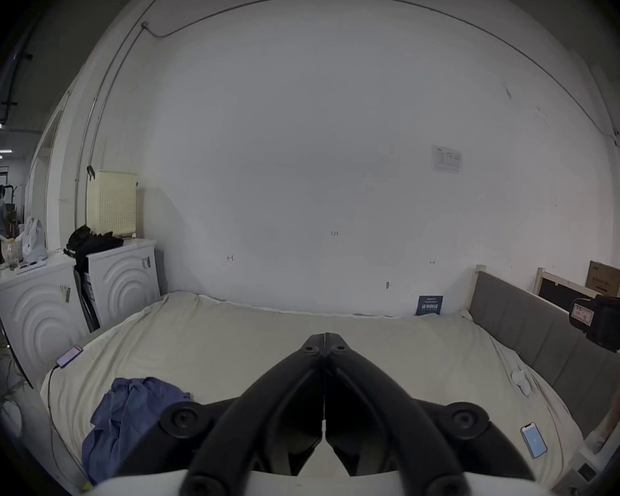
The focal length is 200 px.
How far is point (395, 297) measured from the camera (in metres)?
1.098

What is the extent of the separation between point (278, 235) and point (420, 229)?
0.820 m

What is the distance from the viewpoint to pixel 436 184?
3.175 feet

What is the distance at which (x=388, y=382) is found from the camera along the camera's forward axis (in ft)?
0.202

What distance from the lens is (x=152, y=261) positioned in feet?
3.502

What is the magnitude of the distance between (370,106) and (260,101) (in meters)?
0.701

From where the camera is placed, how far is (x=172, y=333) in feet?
2.466

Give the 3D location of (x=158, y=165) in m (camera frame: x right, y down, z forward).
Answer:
(-1.271, -0.677, 1.292)

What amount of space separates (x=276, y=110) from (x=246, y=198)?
1.932 feet

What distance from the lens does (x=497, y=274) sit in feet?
3.114

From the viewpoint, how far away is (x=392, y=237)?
1059mm

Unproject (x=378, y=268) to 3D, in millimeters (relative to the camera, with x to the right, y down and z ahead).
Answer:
(385, 119, 1096)

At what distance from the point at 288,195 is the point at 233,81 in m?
1.002

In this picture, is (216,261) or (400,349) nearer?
(400,349)

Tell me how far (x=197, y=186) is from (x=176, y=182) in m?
0.236

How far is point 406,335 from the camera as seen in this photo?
870 mm

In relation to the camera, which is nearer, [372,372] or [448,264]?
[372,372]

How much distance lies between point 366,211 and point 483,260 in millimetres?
841

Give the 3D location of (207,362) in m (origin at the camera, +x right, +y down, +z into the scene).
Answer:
(-0.394, 0.431, 0.628)

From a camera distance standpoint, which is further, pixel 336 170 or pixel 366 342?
pixel 336 170

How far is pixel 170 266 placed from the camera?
1238 mm

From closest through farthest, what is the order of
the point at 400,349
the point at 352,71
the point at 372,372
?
the point at 372,372
the point at 400,349
the point at 352,71

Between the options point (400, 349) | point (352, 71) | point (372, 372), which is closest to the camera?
point (372, 372)
